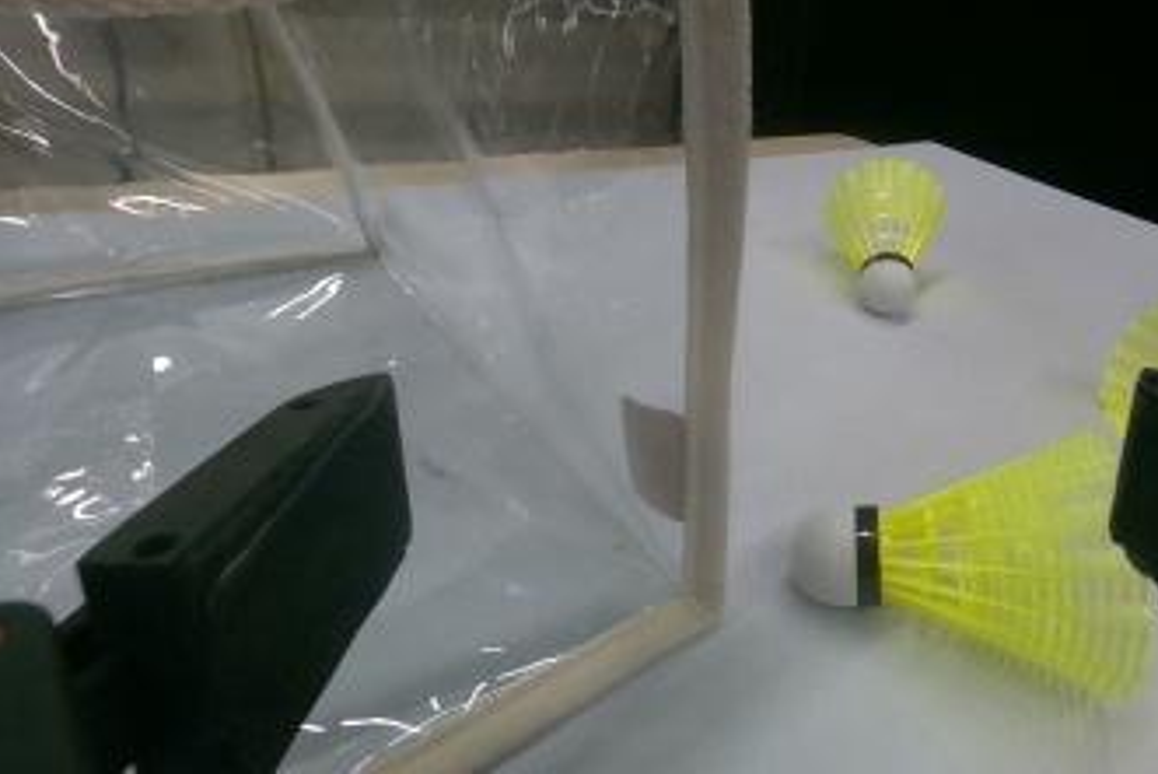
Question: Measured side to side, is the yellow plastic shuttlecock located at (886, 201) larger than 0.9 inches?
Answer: Yes

